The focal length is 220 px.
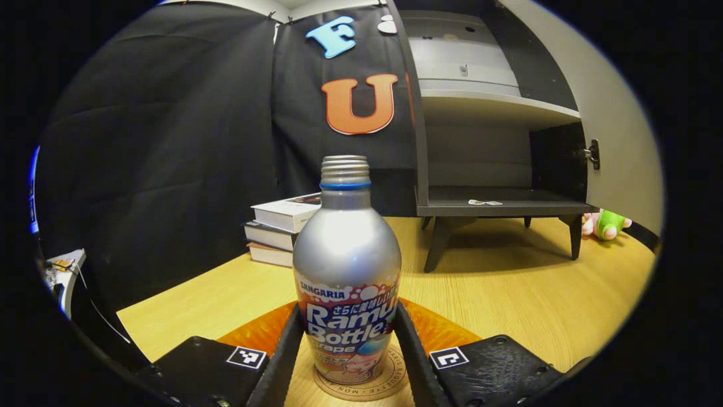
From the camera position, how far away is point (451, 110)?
0.341 m

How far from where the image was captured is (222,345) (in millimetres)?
62

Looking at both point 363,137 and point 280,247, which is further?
point 363,137

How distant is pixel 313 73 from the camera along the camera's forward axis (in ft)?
2.465

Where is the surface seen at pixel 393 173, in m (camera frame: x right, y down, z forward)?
(0.110, -0.115, 0.714)

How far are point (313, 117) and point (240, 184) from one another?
1.338ft

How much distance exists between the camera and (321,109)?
76.1 cm

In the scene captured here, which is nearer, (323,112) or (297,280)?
(297,280)

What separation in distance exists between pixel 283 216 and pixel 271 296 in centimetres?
16.2

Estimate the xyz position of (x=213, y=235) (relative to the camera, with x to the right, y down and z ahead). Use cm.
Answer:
(-53.4, 12.9, 63.1)

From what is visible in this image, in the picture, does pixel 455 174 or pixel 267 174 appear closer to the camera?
pixel 455 174

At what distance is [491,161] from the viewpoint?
485mm

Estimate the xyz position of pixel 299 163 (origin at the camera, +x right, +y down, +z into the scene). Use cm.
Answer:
(-25.2, -18.4, 82.6)

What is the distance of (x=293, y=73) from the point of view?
0.757 m

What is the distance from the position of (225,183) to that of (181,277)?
0.434 meters

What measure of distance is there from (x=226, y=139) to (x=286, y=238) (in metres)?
0.567

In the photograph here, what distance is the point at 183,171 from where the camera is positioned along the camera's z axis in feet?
1.736

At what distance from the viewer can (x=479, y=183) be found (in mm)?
508

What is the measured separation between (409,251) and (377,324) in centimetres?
35.4

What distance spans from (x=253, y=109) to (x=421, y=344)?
927mm

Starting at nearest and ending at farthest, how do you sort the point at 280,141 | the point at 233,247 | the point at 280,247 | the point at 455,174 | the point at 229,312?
the point at 229,312 → the point at 280,247 → the point at 455,174 → the point at 233,247 → the point at 280,141

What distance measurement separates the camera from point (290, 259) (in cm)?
36.9

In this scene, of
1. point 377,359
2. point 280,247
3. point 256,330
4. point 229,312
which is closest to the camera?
point 256,330
